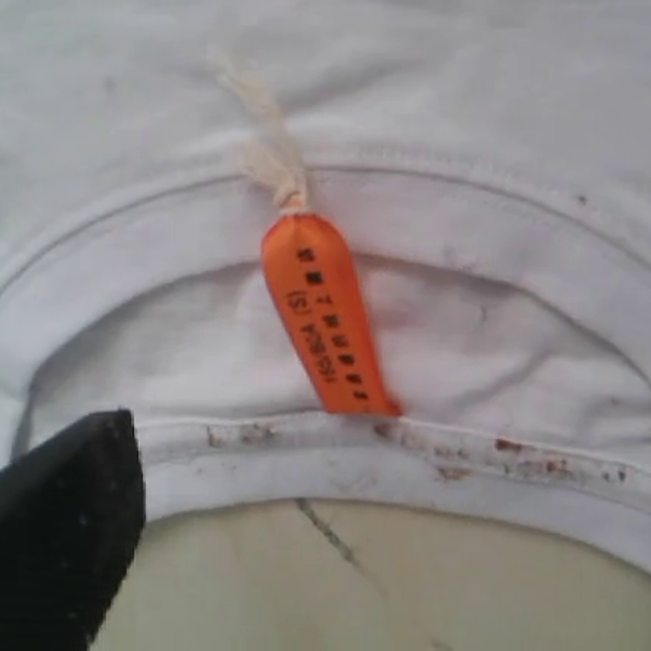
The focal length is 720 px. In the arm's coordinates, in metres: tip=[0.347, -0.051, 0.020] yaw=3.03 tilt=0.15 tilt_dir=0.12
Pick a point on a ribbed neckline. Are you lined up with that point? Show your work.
Ribbed neckline: at (433, 452)
Going straight down, the gripper lands at: (447, 350)
Offset right in the picture ≈ -0.002 m
Offset up in the picture ≈ -0.024 m
Picture right, in the arm's axes = (cos(yaw), sin(yaw)) = (cos(3.03), sin(3.03)) = (-0.994, 0.111)
Picture up, in the arm's axes = (-sin(yaw), cos(yaw)) = (-0.111, -0.994)
Move = offset right × picture right + offset up × picture up = -0.002 × (-0.994, 0.111) + (-0.024) × (-0.111, -0.994) = (0.005, 0.024) m
Goal = tip + move = (0.347, -0.051) + (0.005, 0.024) = (0.352, -0.027) m
Distance to move = √(0.005² + 0.024²) = 0.025 m
Lined up (within 0.02 m)? 0.025 ≥ 0.02, so no
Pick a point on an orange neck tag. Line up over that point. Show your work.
Orange neck tag: at (327, 314)
Going straight down, the gripper lands at: (447, 350)
Offset right in the picture ≈ -0.022 m
Offset up in the picture ≈ 0.015 m
Picture right, in the arm's axes = (cos(yaw), sin(yaw)) = (cos(3.03), sin(3.03)) = (-0.994, 0.111)
Picture up, in the arm's axes = (-sin(yaw), cos(yaw)) = (-0.111, -0.994)
Move = offset right × picture right + offset up × picture up = -0.022 × (-0.994, 0.111) + 0.015 × (-0.111, -0.994) = (0.020, -0.017) m
Goal = tip + move = (0.347, -0.051) + (0.020, -0.017) = (0.367, -0.068) m
Distance to move = √(0.020² + (-0.017)²) = 0.026 m
Lined up before the move (within 0.02 m)? 0.026 ≥ 0.02, so no
